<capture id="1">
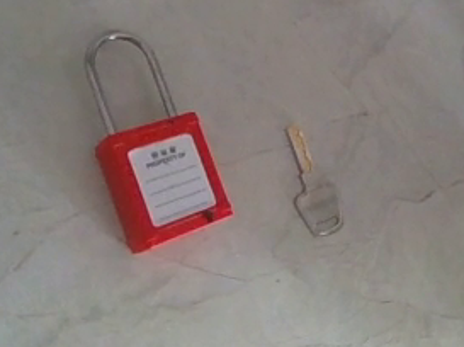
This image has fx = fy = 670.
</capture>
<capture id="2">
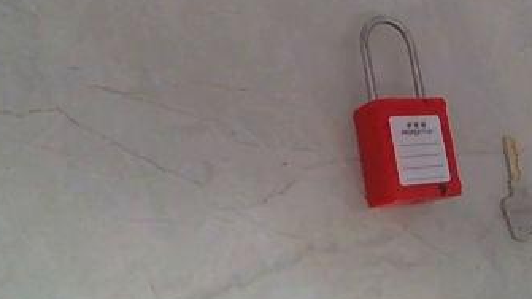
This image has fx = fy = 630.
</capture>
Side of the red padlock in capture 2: right.
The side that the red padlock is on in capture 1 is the left.
